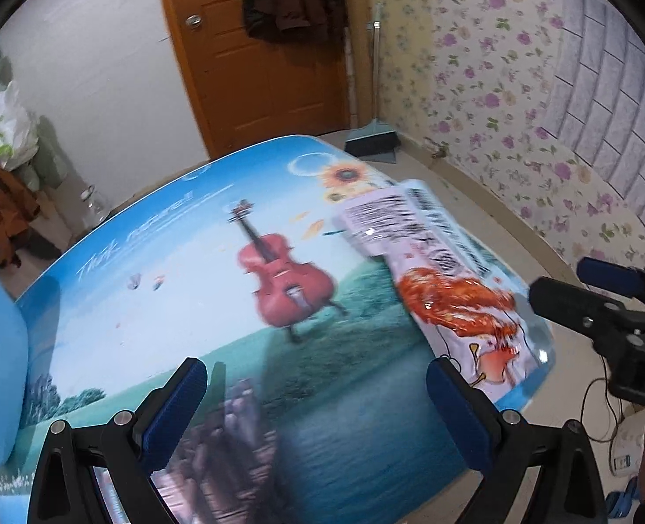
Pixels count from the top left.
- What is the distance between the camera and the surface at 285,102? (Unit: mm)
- 1351mm
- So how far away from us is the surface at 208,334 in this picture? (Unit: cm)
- 14.0cm
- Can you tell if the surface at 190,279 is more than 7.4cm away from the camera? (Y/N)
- Y
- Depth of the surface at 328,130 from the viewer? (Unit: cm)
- 160.3cm
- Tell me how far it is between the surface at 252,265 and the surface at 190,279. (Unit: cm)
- 4.7cm
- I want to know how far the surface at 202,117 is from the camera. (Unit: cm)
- 119.5cm
